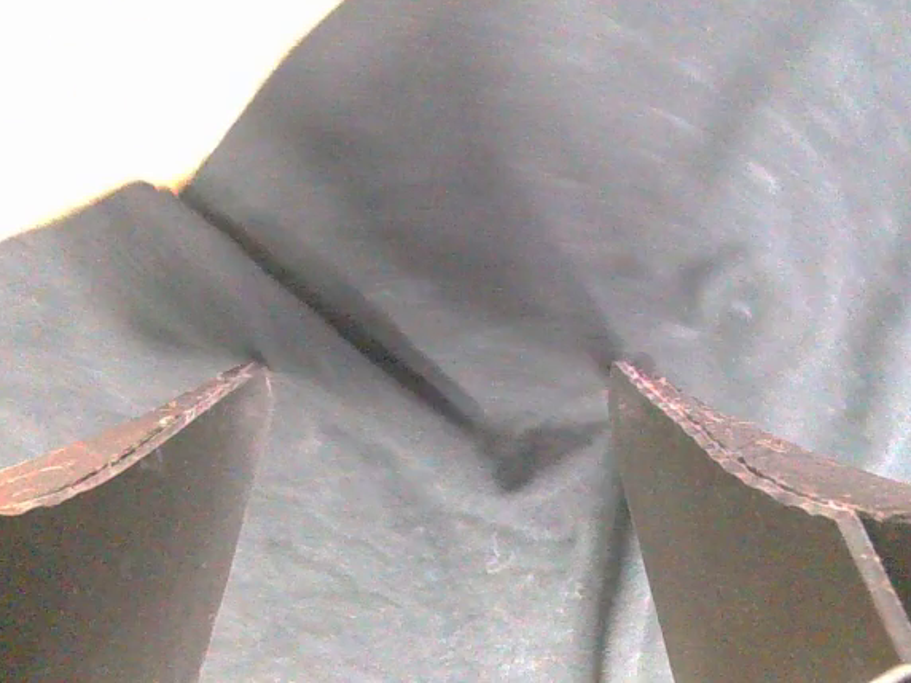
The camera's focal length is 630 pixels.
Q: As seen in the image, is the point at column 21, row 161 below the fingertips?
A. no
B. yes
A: A
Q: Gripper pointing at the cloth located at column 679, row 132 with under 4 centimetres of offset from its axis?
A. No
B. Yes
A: A
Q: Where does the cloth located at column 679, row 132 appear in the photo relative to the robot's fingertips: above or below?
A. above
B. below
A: A
